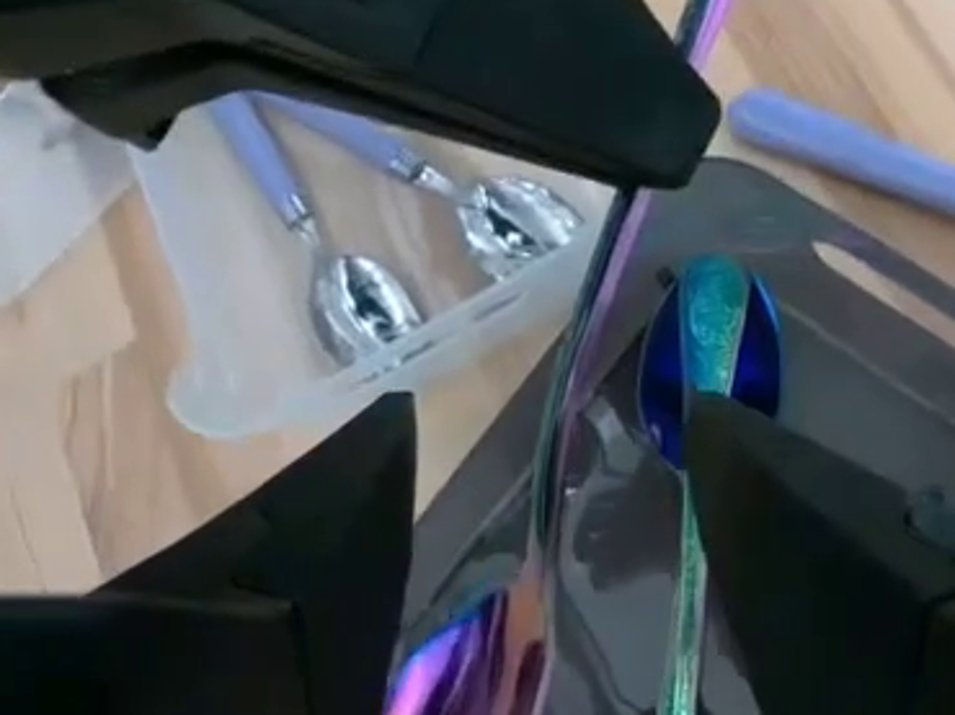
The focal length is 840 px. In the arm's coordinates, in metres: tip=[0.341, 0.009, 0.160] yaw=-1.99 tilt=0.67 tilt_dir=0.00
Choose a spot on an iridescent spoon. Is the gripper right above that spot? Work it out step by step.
Iridescent spoon: pixel (711, 336)
Where the gripper would land: (683, 461)
Gap right in the picture ≈ 0.012 m
Gap up in the picture ≈ 0.037 m
Picture right, in the arm's axes = (cos(yaw), sin(yaw)) = (cos(-1.99), sin(-1.99)) = (-0.407, -0.913)
Picture up, in the arm's axes = (-sin(yaw), cos(yaw)) = (0.913, -0.407)
Move = gap right * picture right + gap up * picture up = 0.012 * (-0.407, -0.913) + 0.037 * (0.913, -0.407) = (0.029, -0.026) m
New position = tip + move = (0.341, 0.009) + (0.029, -0.026) = (0.370, -0.017) m
Length of the move = sqrt(0.029^2 + (-0.026)^2) = 0.039 m
Lined up (within 0.02 m)? 0.039 >= 0.02, so no
